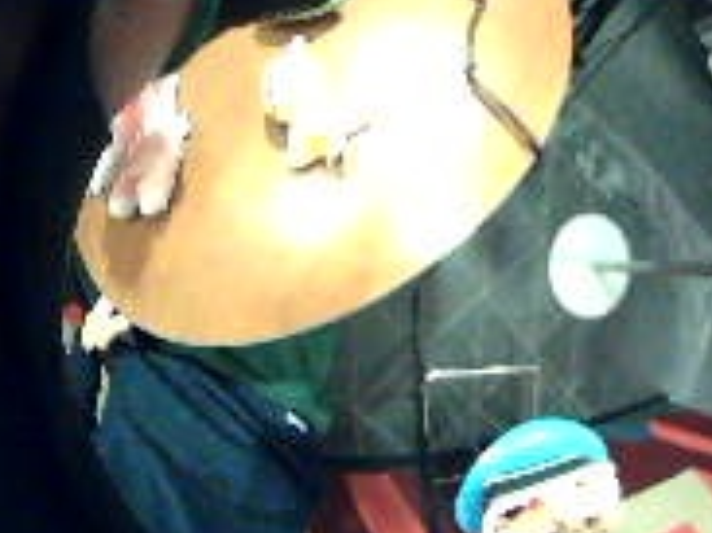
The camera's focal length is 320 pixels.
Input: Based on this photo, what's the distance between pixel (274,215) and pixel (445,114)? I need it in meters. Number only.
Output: 0.19
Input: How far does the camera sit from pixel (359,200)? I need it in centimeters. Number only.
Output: 30
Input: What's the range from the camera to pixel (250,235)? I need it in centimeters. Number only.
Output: 31
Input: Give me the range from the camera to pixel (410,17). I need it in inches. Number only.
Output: 11
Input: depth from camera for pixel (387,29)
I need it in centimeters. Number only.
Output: 28
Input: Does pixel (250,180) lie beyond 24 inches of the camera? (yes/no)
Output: No.
